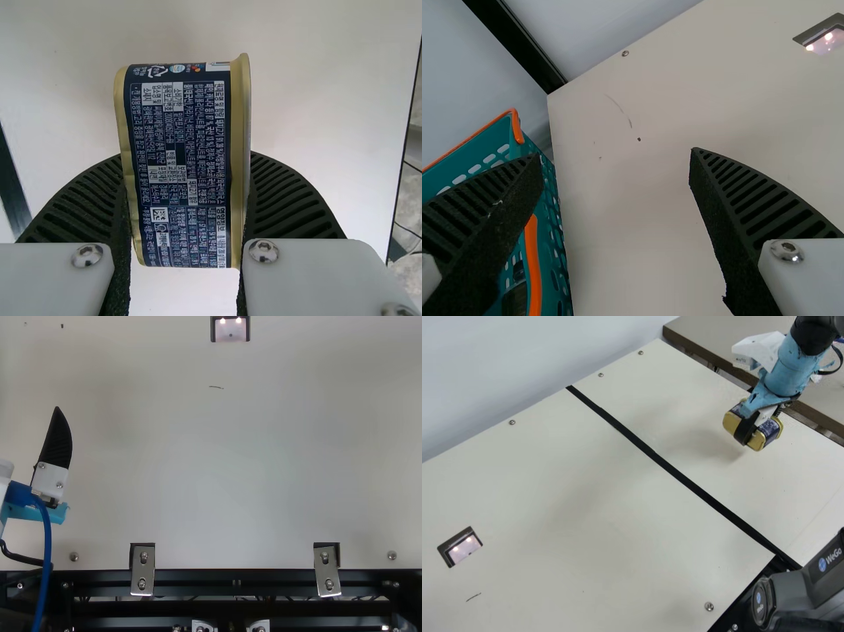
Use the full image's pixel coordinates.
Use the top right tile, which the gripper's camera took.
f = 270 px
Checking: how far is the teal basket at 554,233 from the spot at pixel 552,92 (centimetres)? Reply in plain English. Just about 29.4 cm.
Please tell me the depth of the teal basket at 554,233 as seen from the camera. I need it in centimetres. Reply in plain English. I'd estimate 30.5 cm.
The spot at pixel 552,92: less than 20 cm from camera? No
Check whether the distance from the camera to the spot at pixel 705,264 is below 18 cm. No
